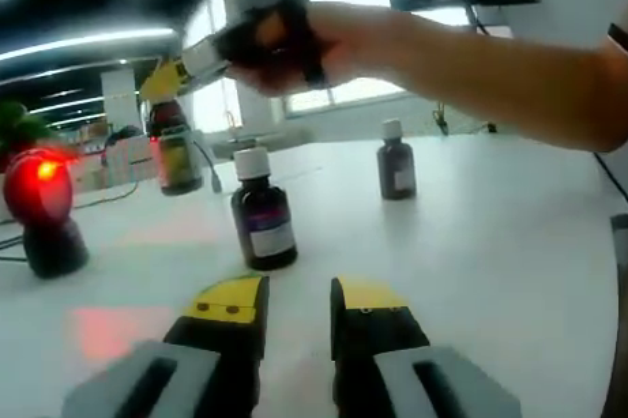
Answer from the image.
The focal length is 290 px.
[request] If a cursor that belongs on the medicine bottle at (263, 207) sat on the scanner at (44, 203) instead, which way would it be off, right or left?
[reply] left
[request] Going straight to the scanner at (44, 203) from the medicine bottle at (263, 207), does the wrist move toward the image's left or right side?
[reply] left
